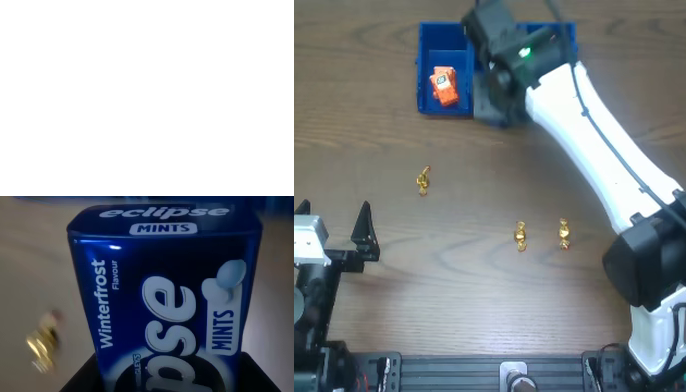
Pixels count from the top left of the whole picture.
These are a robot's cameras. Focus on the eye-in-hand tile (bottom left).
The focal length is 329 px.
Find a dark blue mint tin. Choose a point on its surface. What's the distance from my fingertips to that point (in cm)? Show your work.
Where the fingertips would meet: at (179, 353), depth ≈ 9.9 cm
Dark blue mint tin: at (165, 310), depth ≈ 6.3 cm
Ahead = object depth - fingertip depth = 6.3 - 9.9 = -3.6 cm
Right of the fingertips ≈ -0.3 cm
Down from the fingertips ≈ -1.9 cm
Straight-line distance = √(ahead² + right² + down²) = √((-3.6)² + (-0.3)² + (-1.9)²) = 4.1 cm
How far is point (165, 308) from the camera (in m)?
0.063
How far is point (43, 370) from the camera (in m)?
0.305
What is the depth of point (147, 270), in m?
0.060
